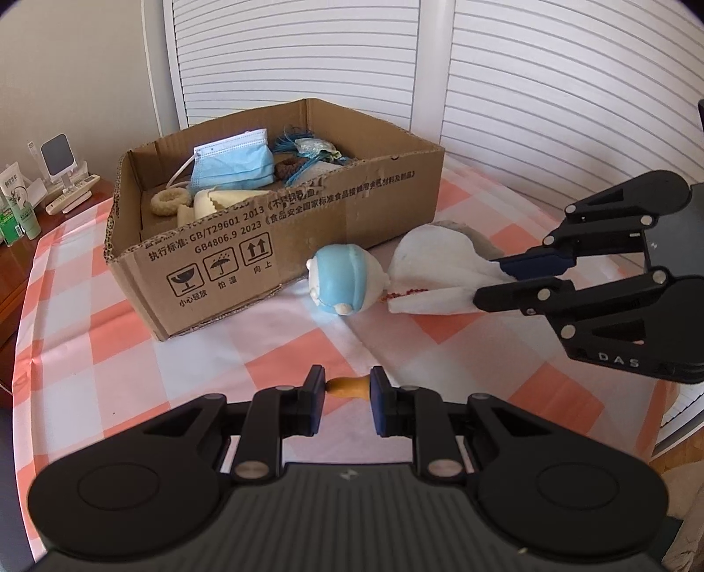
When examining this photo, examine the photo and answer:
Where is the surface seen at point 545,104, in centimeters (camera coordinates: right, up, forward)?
(26.5, 25.6, 32.7)

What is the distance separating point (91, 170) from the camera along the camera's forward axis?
2.176 feet

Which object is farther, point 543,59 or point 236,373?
point 543,59

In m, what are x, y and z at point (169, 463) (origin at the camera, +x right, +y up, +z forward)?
(-0.038, -0.036, 0.056)

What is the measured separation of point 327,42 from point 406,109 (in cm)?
19.8

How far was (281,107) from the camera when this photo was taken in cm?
37.3

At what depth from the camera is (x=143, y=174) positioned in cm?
32.0

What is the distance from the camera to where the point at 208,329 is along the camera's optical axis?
21.3cm

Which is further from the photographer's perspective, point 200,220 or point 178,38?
point 178,38

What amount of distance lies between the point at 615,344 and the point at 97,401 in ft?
0.96

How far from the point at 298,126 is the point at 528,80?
0.32 m

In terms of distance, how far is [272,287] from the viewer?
228mm

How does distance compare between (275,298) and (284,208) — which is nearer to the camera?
(284,208)

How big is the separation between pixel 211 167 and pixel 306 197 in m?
0.17

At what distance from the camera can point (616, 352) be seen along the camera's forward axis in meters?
0.10

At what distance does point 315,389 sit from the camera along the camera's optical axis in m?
0.11

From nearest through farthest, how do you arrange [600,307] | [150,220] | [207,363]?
[600,307] → [207,363] → [150,220]

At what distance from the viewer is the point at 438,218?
30.2cm

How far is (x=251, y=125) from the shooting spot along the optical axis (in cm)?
36.6

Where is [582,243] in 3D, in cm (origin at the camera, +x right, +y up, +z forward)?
(13.0, 2.8, 14.6)

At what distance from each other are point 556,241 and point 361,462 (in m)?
0.16

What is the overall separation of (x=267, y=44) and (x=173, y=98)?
0.44m

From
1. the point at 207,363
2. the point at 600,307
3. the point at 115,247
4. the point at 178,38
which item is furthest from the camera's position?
the point at 178,38
